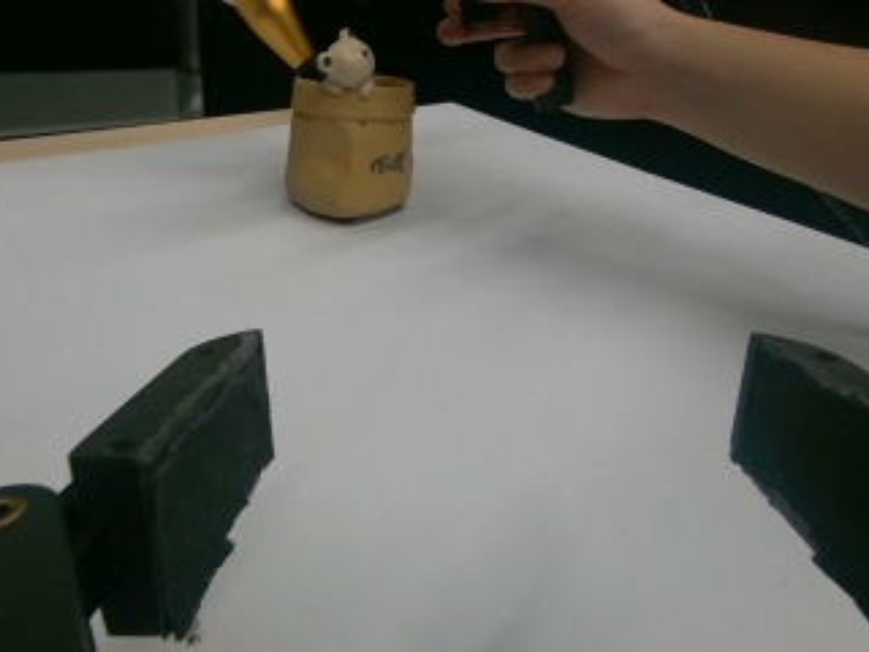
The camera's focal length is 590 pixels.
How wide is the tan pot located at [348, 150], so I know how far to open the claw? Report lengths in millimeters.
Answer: 75 millimeters
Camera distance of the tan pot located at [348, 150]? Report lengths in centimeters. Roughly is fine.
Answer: 35 centimeters
